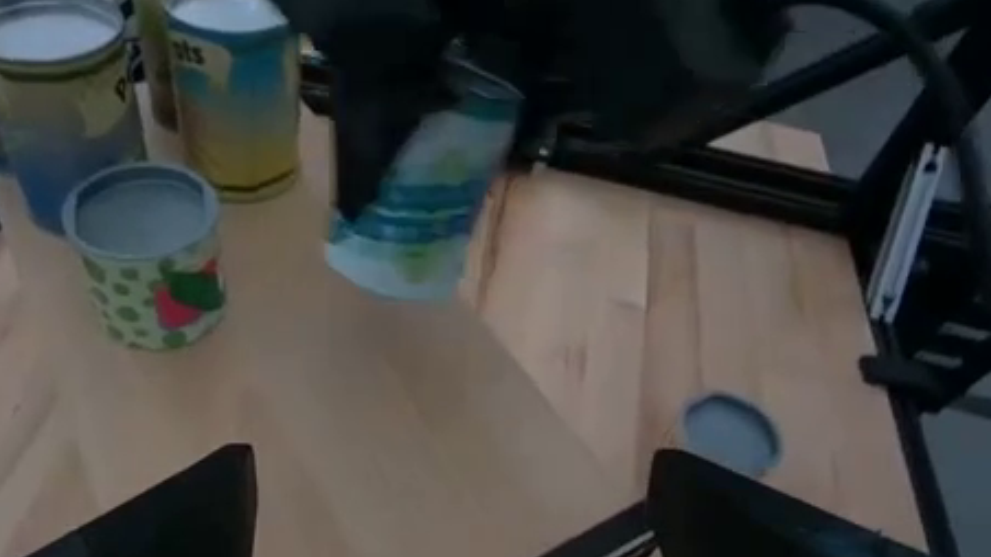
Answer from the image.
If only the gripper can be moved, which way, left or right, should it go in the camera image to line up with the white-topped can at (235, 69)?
left

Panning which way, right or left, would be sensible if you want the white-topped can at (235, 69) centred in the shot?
left

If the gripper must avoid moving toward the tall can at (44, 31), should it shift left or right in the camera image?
right

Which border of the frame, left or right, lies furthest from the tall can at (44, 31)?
right

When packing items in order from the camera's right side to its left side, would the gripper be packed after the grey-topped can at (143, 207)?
no

